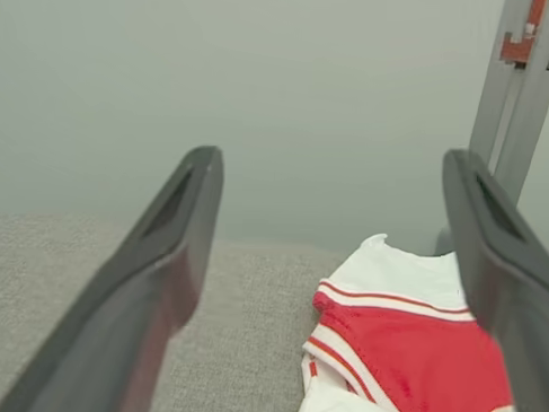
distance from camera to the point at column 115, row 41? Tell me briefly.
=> Roughly 26.0 in from the viewpoint.
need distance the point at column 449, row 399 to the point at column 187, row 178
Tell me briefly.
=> Somewhere around 9.9 in.
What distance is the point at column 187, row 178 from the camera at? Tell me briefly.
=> It's roughly 3.8 in from the lens.
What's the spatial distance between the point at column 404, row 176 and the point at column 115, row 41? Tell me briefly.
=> approx 15.6 in
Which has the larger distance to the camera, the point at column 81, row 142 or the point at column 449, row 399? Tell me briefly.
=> The point at column 81, row 142, I'd say.
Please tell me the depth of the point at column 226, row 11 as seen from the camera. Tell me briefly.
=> Looks like 24.7 in.
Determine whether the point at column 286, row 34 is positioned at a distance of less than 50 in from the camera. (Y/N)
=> Y
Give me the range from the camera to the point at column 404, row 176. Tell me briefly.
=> Depth: 27.8 in.
